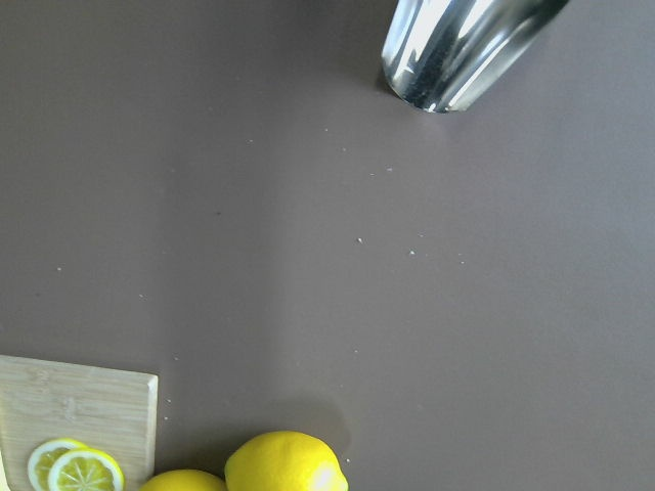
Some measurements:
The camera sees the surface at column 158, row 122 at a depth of 0.343 meters.
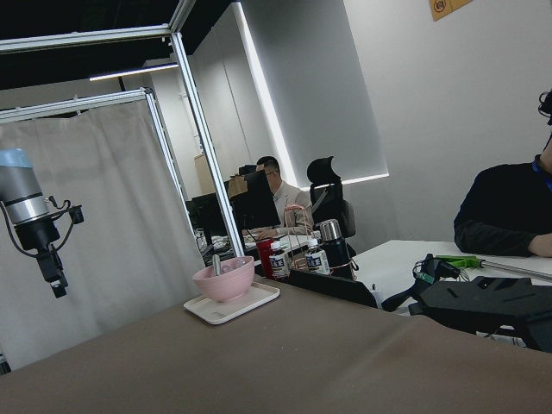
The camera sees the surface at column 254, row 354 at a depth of 0.815 meters.
